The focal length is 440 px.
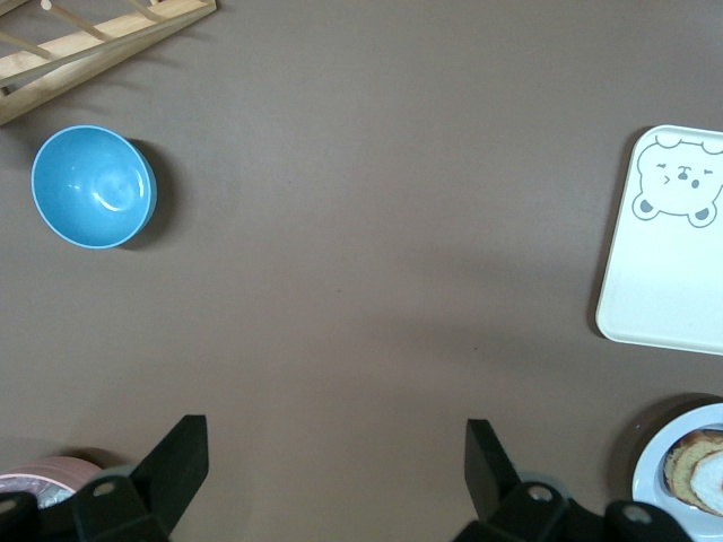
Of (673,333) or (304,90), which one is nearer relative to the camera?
(304,90)

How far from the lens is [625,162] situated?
0.522m

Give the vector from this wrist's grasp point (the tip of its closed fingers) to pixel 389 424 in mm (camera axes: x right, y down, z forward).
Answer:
(42, 133, 413)

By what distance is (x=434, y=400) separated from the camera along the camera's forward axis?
0.572 meters

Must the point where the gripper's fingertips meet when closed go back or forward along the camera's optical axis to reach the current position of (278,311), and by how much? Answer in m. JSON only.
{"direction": "forward", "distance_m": 0.390}

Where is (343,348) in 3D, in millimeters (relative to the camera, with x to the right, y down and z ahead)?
(-27, 93, 561)

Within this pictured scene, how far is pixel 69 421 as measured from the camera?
0.580 meters

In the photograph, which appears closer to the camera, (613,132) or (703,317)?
(613,132)

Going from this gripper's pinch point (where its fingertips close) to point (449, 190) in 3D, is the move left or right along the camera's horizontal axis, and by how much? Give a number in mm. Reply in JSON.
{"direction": "right", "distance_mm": 112}

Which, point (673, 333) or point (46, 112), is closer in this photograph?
point (46, 112)

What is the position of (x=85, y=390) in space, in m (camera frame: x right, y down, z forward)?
(-0.369, 0.151, 0.573)

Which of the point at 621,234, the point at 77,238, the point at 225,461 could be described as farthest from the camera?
the point at 225,461

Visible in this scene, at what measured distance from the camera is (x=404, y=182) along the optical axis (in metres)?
0.527

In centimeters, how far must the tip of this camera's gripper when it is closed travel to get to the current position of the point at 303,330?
40.0

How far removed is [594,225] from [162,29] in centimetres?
55.3

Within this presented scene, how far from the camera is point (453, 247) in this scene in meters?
0.540

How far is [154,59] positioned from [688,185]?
652 mm

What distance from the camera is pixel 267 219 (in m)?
0.536

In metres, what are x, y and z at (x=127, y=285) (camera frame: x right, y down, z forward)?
(-0.301, 0.012, 0.550)

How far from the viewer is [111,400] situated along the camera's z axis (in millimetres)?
575

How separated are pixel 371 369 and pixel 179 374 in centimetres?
25.0

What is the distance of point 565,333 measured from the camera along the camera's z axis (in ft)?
1.825

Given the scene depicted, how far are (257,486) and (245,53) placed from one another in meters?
0.552

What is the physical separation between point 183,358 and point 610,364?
1.813ft

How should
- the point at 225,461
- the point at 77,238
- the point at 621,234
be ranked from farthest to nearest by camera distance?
the point at 225,461 > the point at 621,234 > the point at 77,238

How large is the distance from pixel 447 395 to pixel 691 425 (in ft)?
0.997

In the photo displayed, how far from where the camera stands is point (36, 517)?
10.2cm
